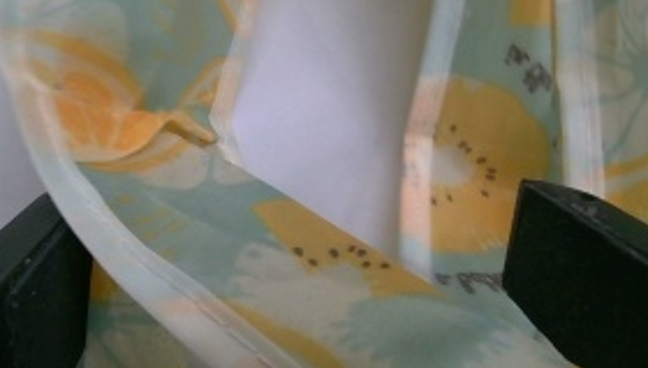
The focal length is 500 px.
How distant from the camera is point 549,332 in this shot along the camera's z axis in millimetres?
89

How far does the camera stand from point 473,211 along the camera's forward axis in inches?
4.50

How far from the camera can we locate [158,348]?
0.079 meters

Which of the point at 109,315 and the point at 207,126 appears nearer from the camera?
the point at 109,315

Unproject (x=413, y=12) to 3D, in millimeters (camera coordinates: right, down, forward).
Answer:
(26, -52, 158)

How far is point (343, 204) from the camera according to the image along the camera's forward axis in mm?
129

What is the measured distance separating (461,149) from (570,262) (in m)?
0.045

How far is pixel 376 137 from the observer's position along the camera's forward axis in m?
0.138

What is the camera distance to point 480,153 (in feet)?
0.400

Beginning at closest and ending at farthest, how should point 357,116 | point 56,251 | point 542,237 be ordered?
point 56,251
point 542,237
point 357,116

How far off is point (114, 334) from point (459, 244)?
7.2 centimetres

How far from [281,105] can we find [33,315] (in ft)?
0.271

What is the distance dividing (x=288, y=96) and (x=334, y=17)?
3.1 cm

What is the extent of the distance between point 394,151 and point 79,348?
0.091m

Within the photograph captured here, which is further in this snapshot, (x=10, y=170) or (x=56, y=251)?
(x=10, y=170)

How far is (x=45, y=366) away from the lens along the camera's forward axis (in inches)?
2.56

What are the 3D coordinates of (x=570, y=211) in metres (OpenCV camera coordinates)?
(0.039, 0.005, 0.085)

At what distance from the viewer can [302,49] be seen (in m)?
0.139

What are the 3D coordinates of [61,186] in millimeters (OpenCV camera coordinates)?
(-40, 0, 71)

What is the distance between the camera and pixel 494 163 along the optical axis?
121 mm

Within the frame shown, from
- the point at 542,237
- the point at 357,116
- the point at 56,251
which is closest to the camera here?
the point at 56,251

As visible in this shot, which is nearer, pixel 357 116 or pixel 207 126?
pixel 207 126

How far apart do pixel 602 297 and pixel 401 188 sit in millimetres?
52
